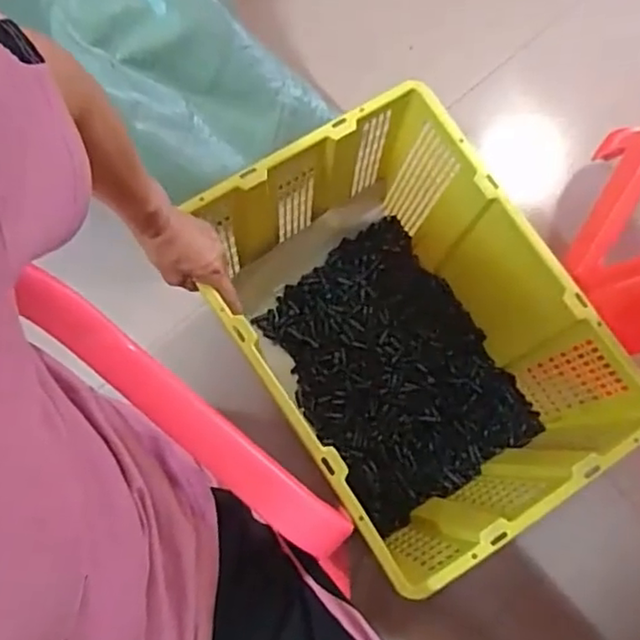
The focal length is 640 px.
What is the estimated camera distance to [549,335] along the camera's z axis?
2.560 feet

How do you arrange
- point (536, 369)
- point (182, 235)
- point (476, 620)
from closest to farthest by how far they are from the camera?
point (182, 235) < point (536, 369) < point (476, 620)

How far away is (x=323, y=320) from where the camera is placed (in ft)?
2.90

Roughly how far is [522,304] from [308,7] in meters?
0.68

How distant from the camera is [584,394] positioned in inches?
31.12

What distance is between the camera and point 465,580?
3.135ft

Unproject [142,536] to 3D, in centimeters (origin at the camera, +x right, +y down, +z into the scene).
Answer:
(-11.1, 13.5, 38.8)

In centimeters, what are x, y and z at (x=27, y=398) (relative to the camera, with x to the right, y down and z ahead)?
(-11.6, 3.1, 24.8)

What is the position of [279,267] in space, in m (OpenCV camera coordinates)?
(-0.054, -0.070, 0.862)

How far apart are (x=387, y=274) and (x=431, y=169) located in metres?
0.16

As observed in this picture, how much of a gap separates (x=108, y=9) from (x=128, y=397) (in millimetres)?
591

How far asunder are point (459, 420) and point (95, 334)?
0.57 m

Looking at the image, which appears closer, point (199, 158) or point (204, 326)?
point (199, 158)

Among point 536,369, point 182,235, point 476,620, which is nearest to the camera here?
point 182,235

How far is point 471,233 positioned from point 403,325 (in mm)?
156

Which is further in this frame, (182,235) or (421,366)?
(421,366)

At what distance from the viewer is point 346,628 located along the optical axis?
0.49m

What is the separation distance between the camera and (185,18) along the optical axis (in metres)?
0.82

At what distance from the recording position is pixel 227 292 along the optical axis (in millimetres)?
679

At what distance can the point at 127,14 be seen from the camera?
0.81 m

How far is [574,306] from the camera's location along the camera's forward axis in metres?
0.72

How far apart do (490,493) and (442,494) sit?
87mm

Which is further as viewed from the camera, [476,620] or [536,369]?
[476,620]
